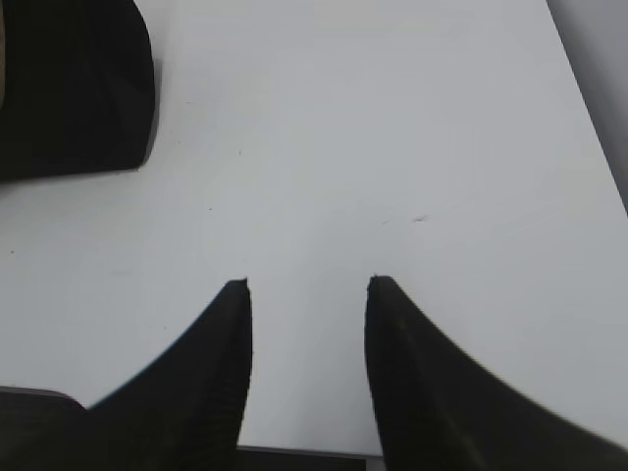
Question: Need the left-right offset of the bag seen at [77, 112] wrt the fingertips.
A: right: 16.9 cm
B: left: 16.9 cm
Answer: B

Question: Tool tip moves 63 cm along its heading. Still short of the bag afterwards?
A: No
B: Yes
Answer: A

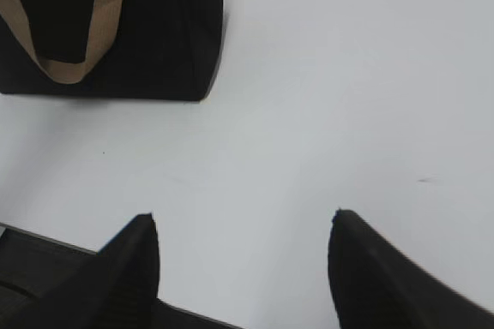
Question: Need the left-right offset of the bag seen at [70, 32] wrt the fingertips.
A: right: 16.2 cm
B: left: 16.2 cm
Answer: B

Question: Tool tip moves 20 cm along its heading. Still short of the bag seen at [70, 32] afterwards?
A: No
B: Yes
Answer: B

